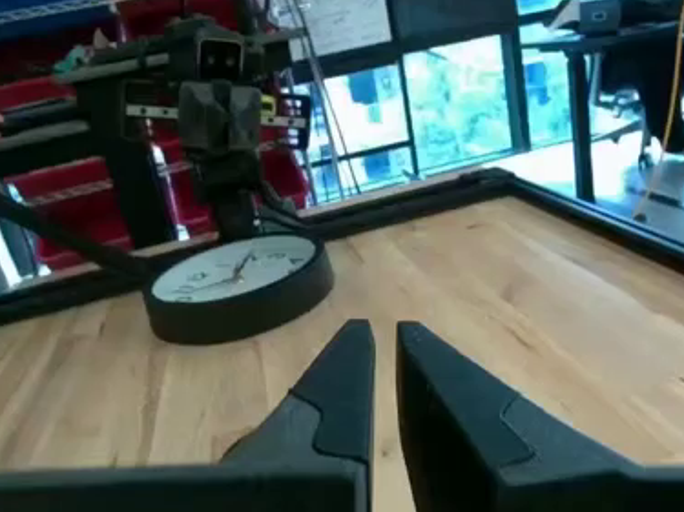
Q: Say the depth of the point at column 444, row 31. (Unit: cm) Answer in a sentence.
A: The camera sees the point at column 444, row 31 at a depth of 257.1 cm.
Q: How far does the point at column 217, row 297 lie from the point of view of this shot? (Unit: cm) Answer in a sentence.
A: Looking through the camera, the point at column 217, row 297 is about 56.6 cm away.
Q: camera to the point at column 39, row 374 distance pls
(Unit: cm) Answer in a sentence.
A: The point at column 39, row 374 sits 52.0 cm from the camera.
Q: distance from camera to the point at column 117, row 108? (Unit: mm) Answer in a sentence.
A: In this image, the depth of the point at column 117, row 108 is roughly 563 mm.
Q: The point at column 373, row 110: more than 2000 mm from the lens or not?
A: Yes
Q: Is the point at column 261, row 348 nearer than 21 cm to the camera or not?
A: No
